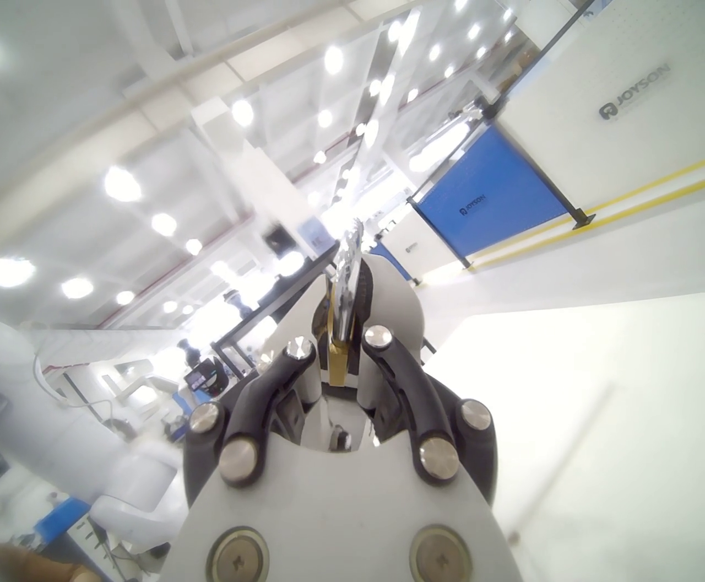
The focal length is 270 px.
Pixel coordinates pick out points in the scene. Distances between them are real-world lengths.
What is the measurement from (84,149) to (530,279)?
12.400 ft

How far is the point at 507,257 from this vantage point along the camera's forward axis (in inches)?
103.30

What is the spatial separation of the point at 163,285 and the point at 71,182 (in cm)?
291.0

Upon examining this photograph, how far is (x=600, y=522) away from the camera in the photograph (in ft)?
0.63

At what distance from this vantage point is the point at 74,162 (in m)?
2.06

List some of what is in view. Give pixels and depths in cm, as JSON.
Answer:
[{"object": "padlock", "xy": [336, 355], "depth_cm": 11.5}]

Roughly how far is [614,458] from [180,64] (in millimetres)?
3270

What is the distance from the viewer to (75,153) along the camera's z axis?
81.23 inches

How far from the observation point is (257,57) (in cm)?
239.3

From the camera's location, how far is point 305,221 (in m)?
2.66

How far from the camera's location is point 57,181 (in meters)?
2.03

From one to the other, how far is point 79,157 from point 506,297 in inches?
145.22

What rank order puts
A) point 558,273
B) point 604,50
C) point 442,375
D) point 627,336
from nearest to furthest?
point 627,336 → point 442,375 → point 604,50 → point 558,273

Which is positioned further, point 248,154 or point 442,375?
point 248,154

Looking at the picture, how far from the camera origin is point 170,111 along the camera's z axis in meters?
2.23

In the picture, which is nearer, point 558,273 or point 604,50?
point 604,50

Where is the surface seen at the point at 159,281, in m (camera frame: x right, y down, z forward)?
(-3.253, 0.004, 4.607)

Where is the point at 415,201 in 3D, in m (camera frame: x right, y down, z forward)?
(0.918, -1.032, 3.384)
